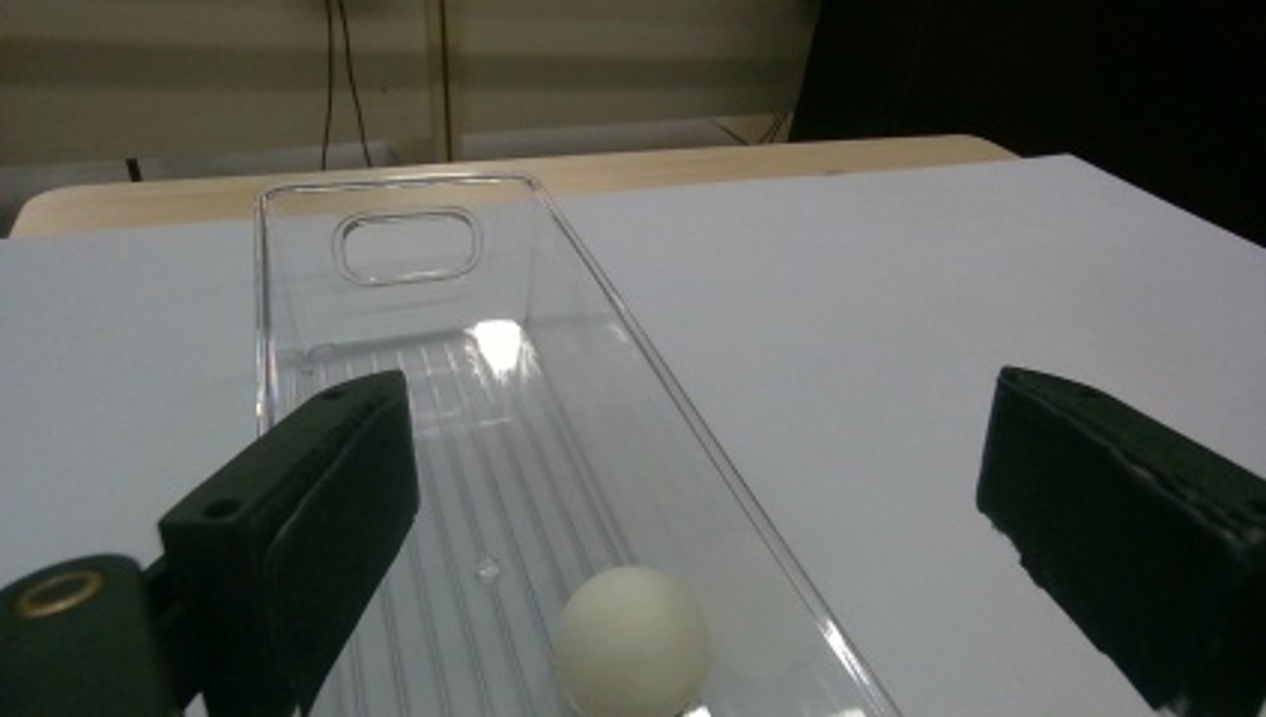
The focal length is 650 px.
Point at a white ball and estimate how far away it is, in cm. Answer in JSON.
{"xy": [631, 631], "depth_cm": 15.8}
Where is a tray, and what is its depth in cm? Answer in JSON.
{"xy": [598, 294], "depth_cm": 21.0}
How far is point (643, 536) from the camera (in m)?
0.223
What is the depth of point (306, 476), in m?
0.067
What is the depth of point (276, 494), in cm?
6.2
